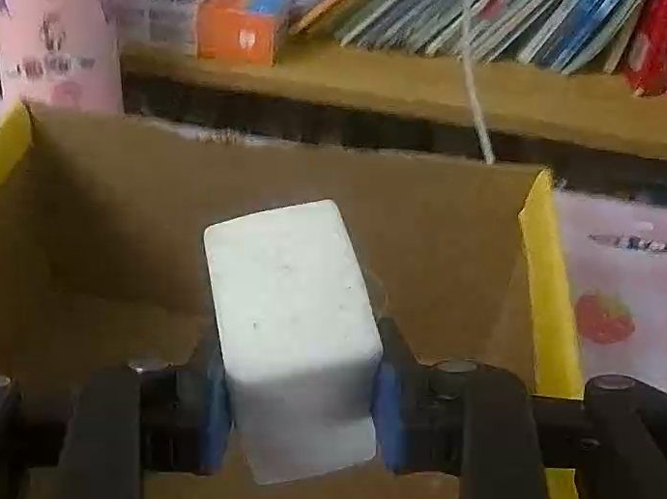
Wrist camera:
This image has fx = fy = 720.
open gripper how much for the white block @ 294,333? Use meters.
0.026 meters
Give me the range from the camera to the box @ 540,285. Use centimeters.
25.2 centimeters
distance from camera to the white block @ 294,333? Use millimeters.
116 millimeters
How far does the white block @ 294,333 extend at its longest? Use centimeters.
5.1 centimeters
